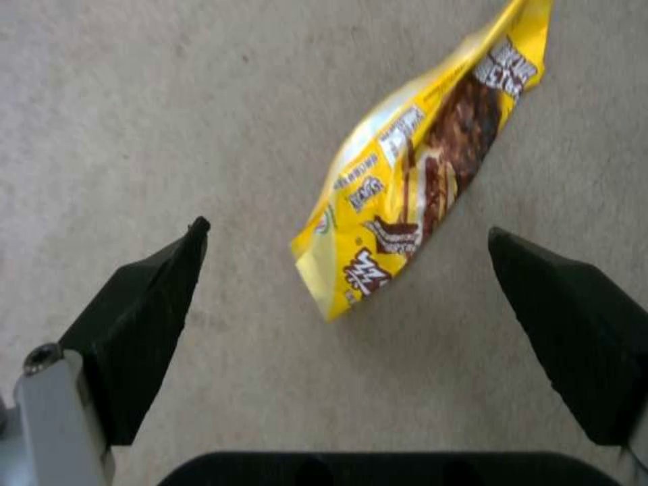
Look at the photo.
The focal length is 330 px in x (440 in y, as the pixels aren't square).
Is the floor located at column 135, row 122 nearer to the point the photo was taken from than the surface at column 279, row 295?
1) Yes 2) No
2
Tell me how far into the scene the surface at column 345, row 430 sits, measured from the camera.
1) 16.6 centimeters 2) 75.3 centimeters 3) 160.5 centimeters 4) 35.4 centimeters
1
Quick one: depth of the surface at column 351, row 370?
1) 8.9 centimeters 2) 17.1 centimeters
2
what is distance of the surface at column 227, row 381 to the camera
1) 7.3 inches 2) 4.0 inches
1
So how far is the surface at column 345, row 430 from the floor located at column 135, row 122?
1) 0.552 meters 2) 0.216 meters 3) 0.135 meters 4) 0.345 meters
2
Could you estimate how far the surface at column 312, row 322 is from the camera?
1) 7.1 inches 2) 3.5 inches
1
